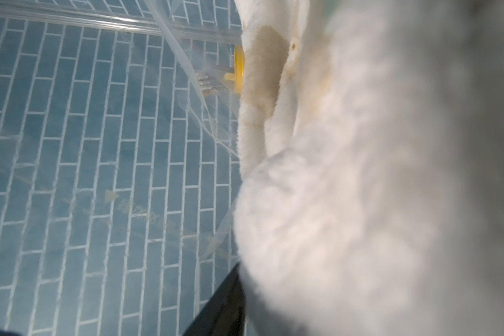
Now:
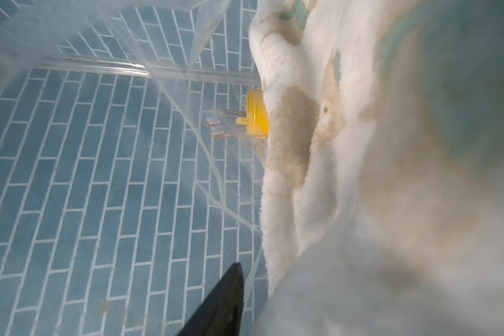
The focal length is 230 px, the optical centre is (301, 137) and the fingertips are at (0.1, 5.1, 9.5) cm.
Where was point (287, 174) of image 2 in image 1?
[259, 106]
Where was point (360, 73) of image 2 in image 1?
[306, 1]
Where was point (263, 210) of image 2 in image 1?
[239, 139]
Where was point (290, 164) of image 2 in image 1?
[262, 97]
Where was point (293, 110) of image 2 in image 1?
[267, 49]
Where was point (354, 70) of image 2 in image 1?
out of view
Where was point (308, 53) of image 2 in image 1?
out of view
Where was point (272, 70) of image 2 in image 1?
[250, 12]
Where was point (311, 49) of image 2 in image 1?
out of view
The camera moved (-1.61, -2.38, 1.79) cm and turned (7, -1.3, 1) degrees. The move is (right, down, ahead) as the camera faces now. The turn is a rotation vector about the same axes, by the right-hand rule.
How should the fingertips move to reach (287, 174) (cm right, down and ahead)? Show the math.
Same point in image 1: (259, 106)
Lens distortion: small, but non-square pixels can throw off triangulation
Depth by eye: about 14.1 cm
Right of the camera: about -0.9 cm
Down from the camera: about 2.1 cm
Offset = (right, down, depth) - fingertips = (-0.9, 2.1, 14.1) - (0.1, 5.1, 9.5) = (-1.0, -3.0, 4.6) cm
Between the fingers? no
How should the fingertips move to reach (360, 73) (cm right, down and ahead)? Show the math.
Same point in image 1: (306, 1)
Lens distortion: small
Without the rotation = (306, 1) rotated by (-7, 1.3, -1) degrees = (309, 36)
Shift in x = 309 - 360 = -51 px
Pixels from centre = 309 - 301 = 8 px
Depth = (focal length * move right - pixels from centre * move ahead) / shift = (230 * (-1.61) - 8 * 1.79) / (-51) = (-370.3 - 14.32) / (-51) = -384.62 / (-51) = 7.5 cm
Right of the camera = (x - centre x) * depth / focal length = (360 - 301) * 7.5 / 230 = 1.9 cm
Down from the camera = (y - centre y) * depth / focal length = (73 - 137) * 7.5 / 230 = -2.1 cm
Offset = (right, down, depth) - fingertips = (1.9, -2.1, 7.5) - (0.1, 5.1, 9.5) = (1.8, -7.2, -2.0) cm
Between the fingers? no
